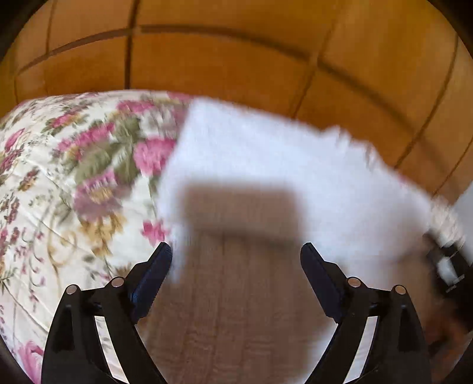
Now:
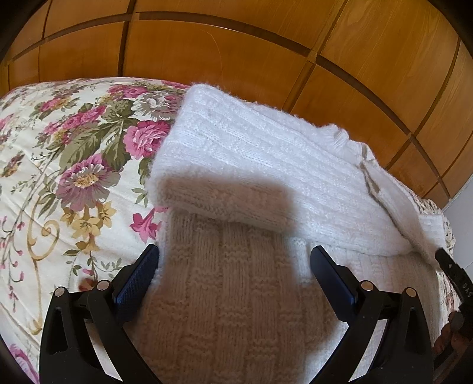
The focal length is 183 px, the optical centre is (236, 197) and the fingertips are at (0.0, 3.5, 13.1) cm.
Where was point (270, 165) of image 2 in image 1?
[270, 176]
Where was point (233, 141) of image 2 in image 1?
[233, 155]
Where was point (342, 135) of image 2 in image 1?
[343, 141]
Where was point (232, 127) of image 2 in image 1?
[233, 141]
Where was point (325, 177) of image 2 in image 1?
[325, 182]
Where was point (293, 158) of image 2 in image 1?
[293, 168]
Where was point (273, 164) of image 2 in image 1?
[273, 174]
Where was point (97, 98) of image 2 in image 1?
[106, 115]
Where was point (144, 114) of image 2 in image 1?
[151, 130]
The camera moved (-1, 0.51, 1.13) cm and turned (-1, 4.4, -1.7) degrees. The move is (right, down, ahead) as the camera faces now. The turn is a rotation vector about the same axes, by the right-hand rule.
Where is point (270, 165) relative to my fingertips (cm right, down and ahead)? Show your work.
Same point in image 1: (270, 176)
Lens distortion: small
With the camera's turn undone = (270, 176) rotated by (1, -4.4, 1.7) degrees = (256, 174)
Shift in x = 256 − 270 = -14 px
Pixels from centre = 256 − 236 = 20 px
Depth = (focal length × move right − pixels from centre × move ahead) ÷ shift = (183 × (-1) − 20 × 1.13) ÷ (-14) = (-183 − 22.6) ÷ (-14) = -205.6 ÷ (-14) = 14.7 cm
Right of the camera = (x − centre x) × depth ÷ focal length = (270 − 236) × 14.7 ÷ 183 = 2.7 cm
Down from the camera = (y − centre y) × depth ÷ focal length = (165 − 197) × 14.7 ÷ 183 = -2.6 cm
From the fingertips = (right, down, depth) − fingertips = (2.7, -2.6, 14.7) − (0.0, 3.5, 13.1) = (2.7, -6.1, 1.6) cm
Is that point where the fingertips would close? no
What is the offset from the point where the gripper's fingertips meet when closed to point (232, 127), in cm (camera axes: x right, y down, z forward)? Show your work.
Same point in image 1: (233, 141)
Lens distortion: small
With the camera's turn undone = (233, 141) rotated by (1, -4.4, 1.7) degrees = (221, 137)
Shift in x = 221 − 232 = -11 px
Pixels from centre = 221 − 236 = -15 px
Depth = (focal length × move right − pixels from centre × move ahead) ÷ shift = (183 × (-1) − (-15) × 1.13) ÷ (-11) = (-183 − (-16.95)) ÷ (-11) = -166.05 ÷ (-11) = 15.1 cm
Right of the camera ≈ -0.4 cm
Down from the camera ≈ -6.1 cm
From the fingertips = (right, down, depth) − fingertips = (-0.4, -6.1, 15.1) − (0.0, 3.5, 13.1) = (-0.4, -9.6, 2.0) cm
Is that point where the fingertips would close? no
